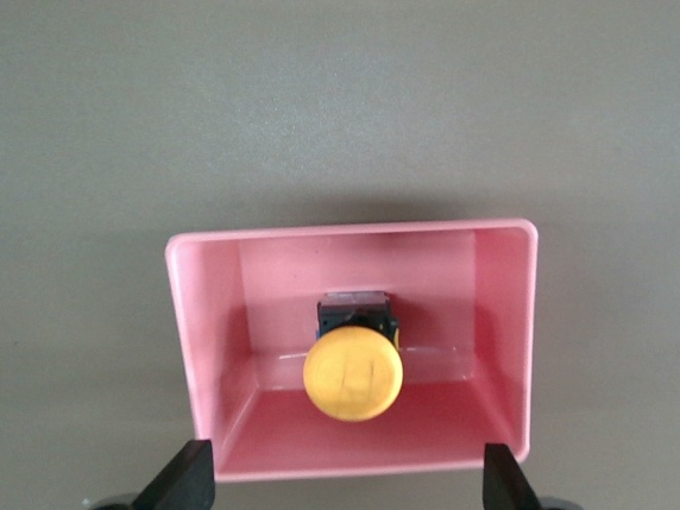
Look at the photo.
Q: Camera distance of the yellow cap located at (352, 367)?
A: About 0.180 meters.
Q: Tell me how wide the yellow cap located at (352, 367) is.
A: Just about 0.039 meters.
